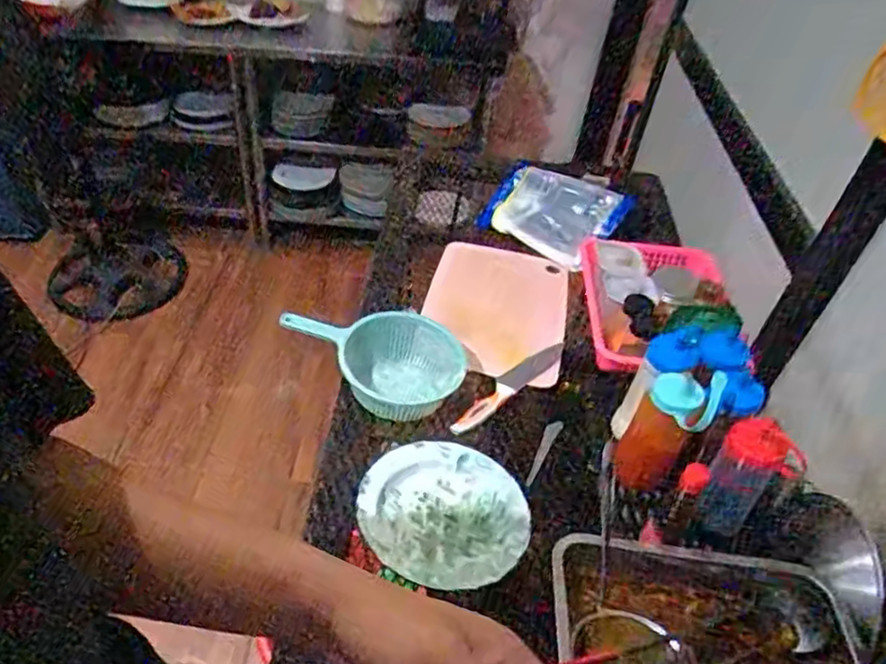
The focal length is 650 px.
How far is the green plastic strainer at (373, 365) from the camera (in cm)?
95.3
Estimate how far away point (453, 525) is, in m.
0.800
